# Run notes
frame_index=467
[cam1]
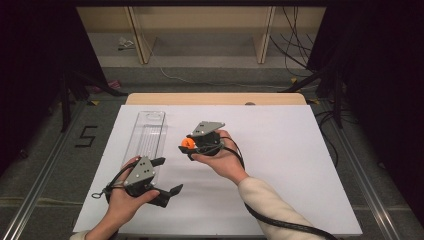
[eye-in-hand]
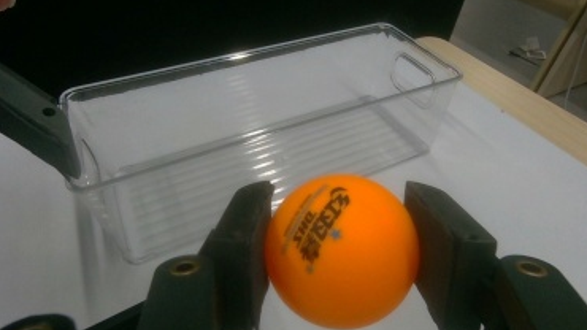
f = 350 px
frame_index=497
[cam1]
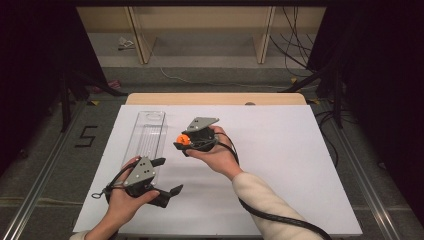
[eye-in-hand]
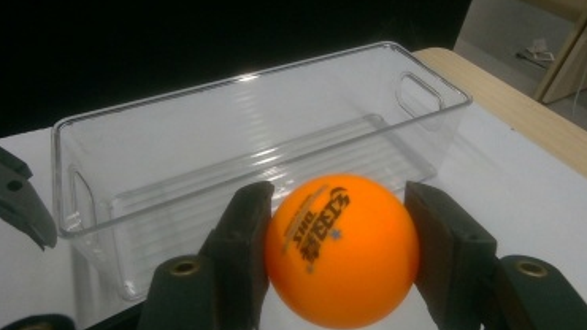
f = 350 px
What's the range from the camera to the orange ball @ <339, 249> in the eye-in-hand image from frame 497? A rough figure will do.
3 inches
